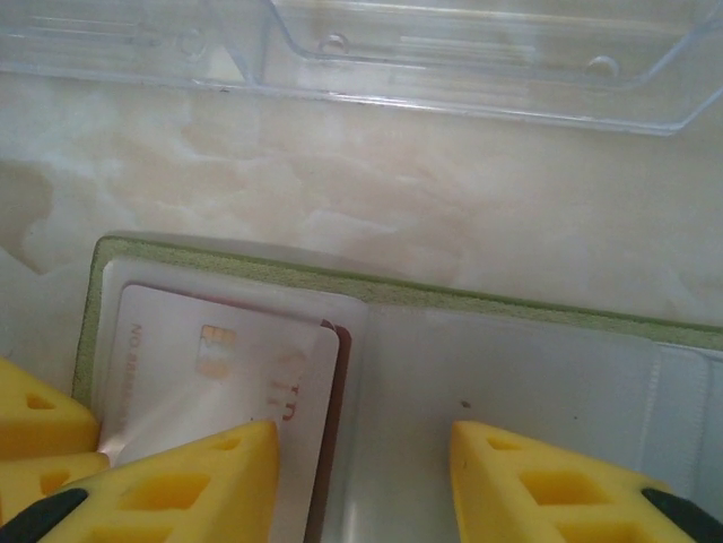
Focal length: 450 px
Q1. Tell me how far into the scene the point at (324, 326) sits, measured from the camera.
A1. 4.2 inches

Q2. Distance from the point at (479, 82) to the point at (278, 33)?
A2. 2.0 inches

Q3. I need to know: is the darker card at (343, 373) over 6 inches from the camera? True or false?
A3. false

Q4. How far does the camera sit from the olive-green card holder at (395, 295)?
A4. 4.1 inches

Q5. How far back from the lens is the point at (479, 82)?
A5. 4.1 inches

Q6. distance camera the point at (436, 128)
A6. 4.1 inches

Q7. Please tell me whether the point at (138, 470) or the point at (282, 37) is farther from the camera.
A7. the point at (282, 37)

